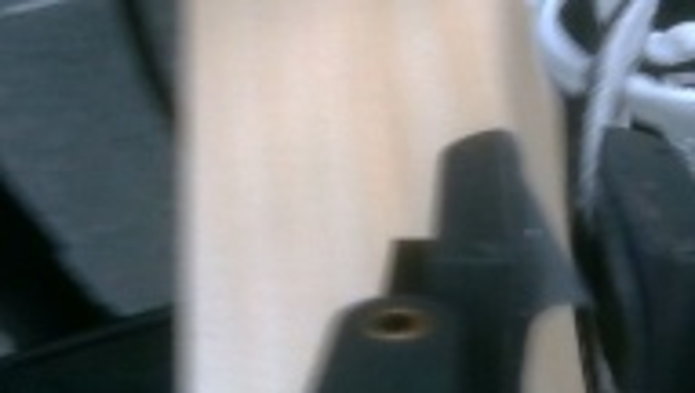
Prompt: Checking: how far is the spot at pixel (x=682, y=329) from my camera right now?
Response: Approximately 7 centimeters

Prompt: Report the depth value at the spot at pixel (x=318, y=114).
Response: Approximately 22 centimeters

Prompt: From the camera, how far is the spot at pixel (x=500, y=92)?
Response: Approximately 21 centimeters

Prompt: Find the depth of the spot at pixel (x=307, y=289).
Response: Approximately 20 centimeters

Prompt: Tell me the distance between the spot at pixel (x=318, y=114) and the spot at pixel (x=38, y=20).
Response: Approximately 134 centimeters

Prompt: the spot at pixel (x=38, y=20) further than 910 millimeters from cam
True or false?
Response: True

